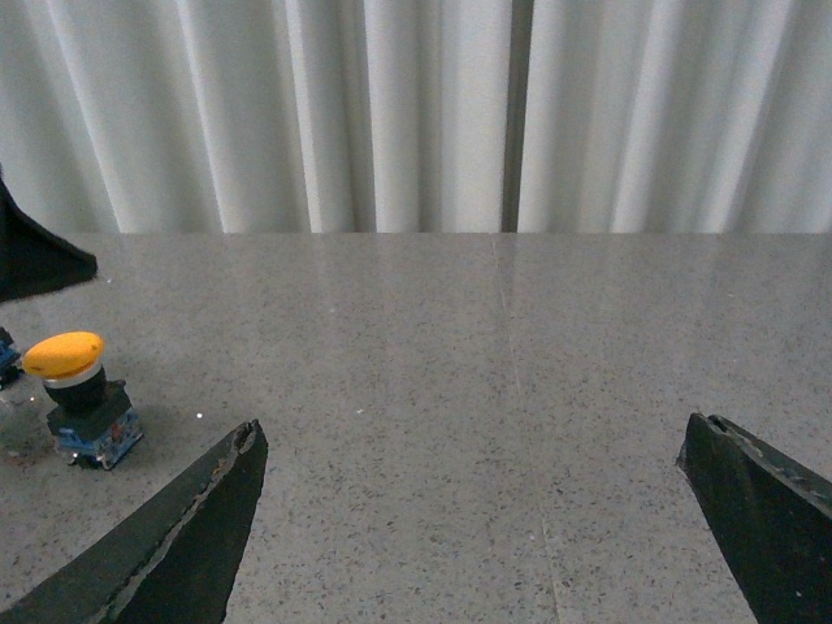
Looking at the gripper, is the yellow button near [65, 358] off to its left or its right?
Left, that's it.
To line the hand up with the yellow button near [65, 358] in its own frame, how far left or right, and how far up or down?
It's 198 millimetres left and 88 millimetres down.
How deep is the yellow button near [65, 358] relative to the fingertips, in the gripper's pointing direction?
Approx. 153 millimetres.
